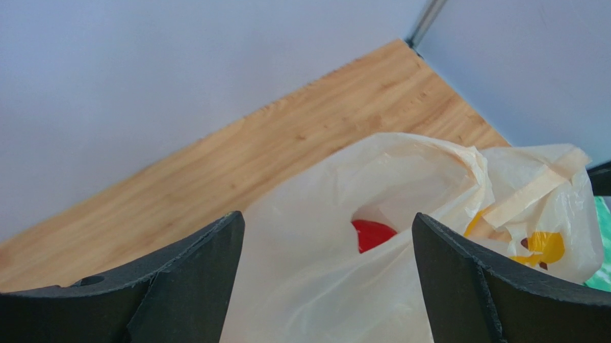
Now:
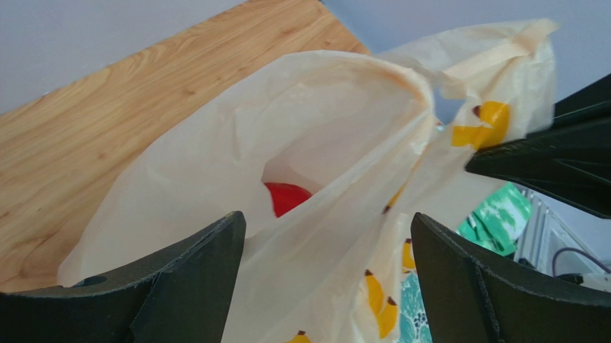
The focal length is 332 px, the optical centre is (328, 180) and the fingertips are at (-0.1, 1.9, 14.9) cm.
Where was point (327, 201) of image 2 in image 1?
[399, 245]
